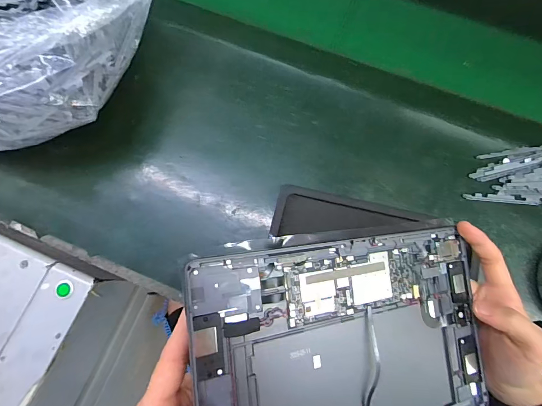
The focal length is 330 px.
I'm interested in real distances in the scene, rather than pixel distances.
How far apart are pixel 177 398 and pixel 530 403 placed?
0.312 meters

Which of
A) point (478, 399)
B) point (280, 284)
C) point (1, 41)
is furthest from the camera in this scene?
point (1, 41)

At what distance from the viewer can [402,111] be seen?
0.434 metres

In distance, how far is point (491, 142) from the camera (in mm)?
413

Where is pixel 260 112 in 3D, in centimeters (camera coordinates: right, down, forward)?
(-1.3, -12.7, 46.3)

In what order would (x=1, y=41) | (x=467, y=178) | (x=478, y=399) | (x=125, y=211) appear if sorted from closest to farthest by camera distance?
1. (x=478, y=399)
2. (x=1, y=41)
3. (x=467, y=178)
4. (x=125, y=211)

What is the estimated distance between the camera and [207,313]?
0.744ft

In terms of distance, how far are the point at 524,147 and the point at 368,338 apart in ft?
1.112

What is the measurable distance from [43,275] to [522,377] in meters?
0.572

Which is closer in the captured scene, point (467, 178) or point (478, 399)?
point (478, 399)

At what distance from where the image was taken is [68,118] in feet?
1.273

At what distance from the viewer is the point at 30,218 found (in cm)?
46.4

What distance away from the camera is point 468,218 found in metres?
0.408

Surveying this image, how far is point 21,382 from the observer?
1.486ft

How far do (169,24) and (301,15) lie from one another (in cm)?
24.3

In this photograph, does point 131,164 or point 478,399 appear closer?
point 478,399

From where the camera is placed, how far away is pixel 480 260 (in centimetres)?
30.7

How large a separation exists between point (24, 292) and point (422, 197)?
54.8 cm

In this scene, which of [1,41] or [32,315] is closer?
[1,41]

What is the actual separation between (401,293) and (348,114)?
25.6 cm

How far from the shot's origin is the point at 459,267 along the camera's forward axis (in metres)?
0.308

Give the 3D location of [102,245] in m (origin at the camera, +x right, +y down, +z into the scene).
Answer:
(-0.216, 0.054, 0.450)

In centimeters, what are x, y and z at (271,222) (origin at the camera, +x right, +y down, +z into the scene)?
(0.3, 2.3, 41.3)
